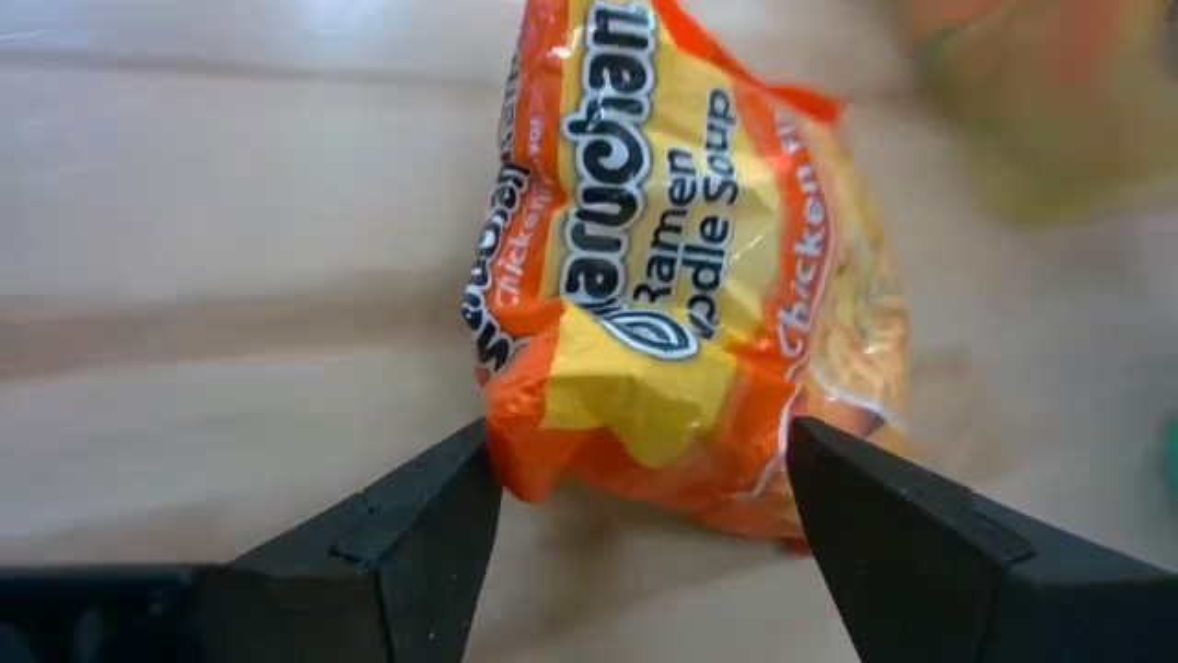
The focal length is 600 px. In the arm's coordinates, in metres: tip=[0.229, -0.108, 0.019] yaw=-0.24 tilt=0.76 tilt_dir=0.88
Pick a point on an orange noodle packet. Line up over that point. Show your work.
Orange noodle packet: pixel (685, 310)
Going straight down, the gripper lands at: (649, 441)
Error right in the picture: about 0.001 m
Error up in the picture: about 0.021 m
Picture right, in the arm's axes = (cos(yaw), sin(yaw)) = (cos(-0.24), sin(-0.24)) = (0.971, -0.238)
Picture up, in the arm's axes = (-sin(yaw), cos(yaw)) = (0.238, 0.971)
Move = error right * picture right + error up * picture up = 0.001 * (0.971, -0.238) + 0.021 * (0.238, 0.971) = (0.006, 0.020) m
New position = tip + move = (0.229, -0.108) + (0.006, 0.020) = (0.235, -0.088) m
Length of the move = sqrt(0.006^2 + 0.020^2) = 0.021 m
Lined up before the move (within 0.02 m)? 0.021 >= 0.02, so no
